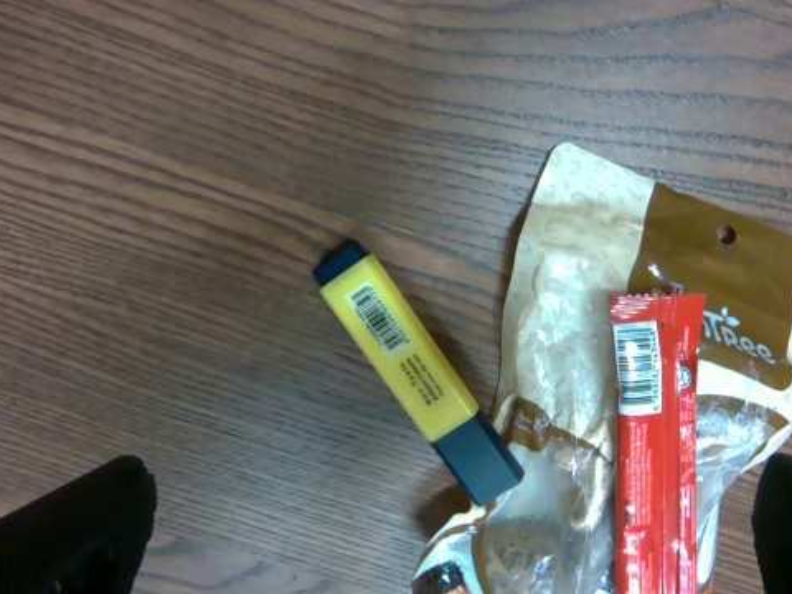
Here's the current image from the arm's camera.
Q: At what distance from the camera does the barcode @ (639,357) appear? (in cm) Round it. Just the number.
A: 19
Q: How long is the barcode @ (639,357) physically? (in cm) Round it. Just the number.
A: 3
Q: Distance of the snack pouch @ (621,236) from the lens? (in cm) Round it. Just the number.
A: 20
